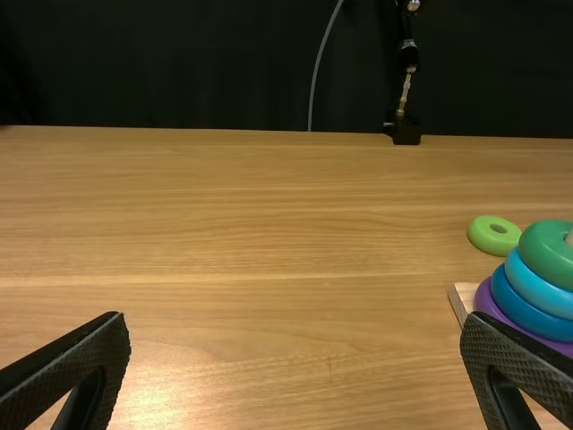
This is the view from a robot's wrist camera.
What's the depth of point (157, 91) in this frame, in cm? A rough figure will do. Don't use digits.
Sixty-two centimetres.
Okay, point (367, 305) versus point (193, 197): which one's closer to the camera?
Point (367, 305).
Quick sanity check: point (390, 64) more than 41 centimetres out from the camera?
Yep.
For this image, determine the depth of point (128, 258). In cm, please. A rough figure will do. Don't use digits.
Thirty-three centimetres.
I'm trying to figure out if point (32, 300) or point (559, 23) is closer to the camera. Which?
Point (32, 300).
